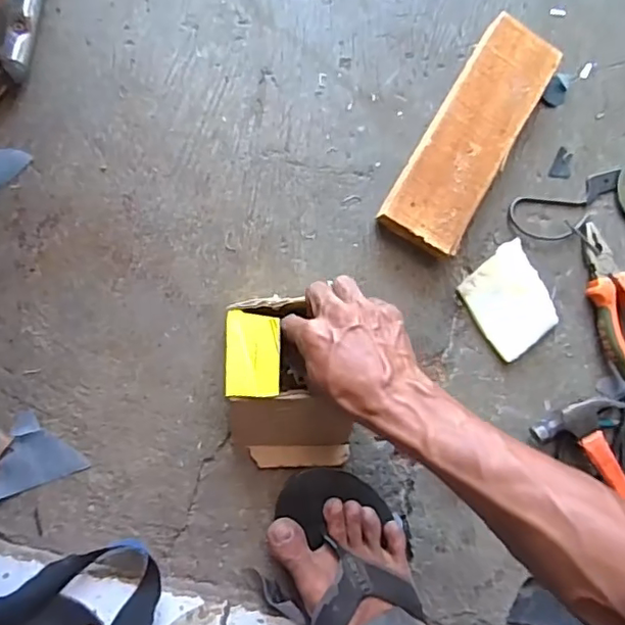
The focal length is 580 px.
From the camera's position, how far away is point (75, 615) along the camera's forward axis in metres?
0.497

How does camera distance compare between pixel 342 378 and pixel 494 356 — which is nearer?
pixel 342 378

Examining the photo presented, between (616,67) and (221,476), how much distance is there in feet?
1.912

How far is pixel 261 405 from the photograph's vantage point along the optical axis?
0.541m

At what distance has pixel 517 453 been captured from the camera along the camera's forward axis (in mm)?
384

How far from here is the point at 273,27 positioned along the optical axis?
57.2 centimetres

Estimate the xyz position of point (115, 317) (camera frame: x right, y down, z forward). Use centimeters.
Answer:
(-18.1, 0.4, 53.4)

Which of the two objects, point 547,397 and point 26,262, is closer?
point 26,262

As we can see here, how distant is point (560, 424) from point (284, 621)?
317mm

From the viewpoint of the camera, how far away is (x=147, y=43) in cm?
55.4

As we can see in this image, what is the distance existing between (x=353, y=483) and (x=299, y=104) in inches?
14.59

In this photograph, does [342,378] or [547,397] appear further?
[547,397]

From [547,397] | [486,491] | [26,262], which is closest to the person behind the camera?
[486,491]

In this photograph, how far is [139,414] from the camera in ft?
1.761

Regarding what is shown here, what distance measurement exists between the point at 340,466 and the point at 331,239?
218mm

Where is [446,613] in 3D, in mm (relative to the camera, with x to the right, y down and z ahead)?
(131, 293, 564)

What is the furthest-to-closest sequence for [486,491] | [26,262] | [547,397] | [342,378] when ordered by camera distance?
[547,397]
[26,262]
[342,378]
[486,491]

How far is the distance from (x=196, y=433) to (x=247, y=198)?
22.9cm

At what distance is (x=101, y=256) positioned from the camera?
1.757 ft

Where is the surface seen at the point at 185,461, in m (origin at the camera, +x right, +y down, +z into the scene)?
(-0.119, 0.139, 0.540)

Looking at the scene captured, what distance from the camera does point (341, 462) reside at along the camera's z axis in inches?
21.67

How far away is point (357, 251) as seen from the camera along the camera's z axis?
56.9 cm

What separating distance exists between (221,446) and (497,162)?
38.1cm
